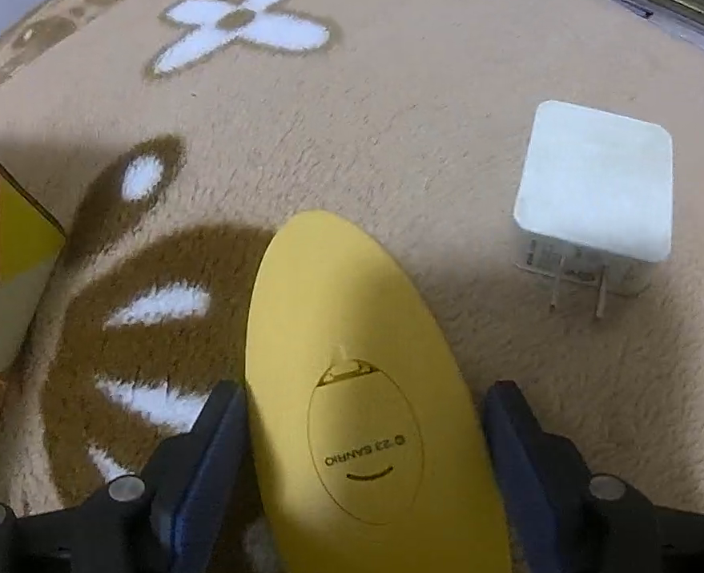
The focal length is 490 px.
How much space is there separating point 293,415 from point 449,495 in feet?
0.125

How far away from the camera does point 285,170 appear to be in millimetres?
158

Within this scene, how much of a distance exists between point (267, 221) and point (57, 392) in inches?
3.46

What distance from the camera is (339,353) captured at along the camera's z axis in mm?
110

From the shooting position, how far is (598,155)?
12.5 centimetres

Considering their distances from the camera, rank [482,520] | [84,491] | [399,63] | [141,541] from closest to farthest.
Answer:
1. [141,541]
2. [482,520]
3. [84,491]
4. [399,63]

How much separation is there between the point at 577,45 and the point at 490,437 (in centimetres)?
16.9

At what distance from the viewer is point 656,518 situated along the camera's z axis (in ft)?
0.208

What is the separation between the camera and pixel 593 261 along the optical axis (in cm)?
12.0

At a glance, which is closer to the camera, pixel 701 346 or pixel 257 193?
pixel 701 346

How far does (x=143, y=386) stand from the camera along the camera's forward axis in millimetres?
131

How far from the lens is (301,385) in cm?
10.8

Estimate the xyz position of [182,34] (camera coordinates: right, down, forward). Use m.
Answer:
(-0.086, -0.125, 0.214)

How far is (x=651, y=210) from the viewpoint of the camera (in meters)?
0.116

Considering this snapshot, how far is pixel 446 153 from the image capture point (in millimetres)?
154

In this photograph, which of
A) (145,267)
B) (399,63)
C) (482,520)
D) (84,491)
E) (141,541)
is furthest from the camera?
(399,63)

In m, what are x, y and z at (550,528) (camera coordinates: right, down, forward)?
(0.032, 0.040, 0.069)

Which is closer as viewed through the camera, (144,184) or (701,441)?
(701,441)

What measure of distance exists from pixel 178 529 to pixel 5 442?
0.108 metres

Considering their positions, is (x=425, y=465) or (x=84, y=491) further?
(x=84, y=491)

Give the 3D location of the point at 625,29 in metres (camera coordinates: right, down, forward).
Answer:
(0.129, -0.120, 0.183)

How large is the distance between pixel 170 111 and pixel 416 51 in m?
0.102

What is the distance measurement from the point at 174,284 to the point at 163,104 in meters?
0.088
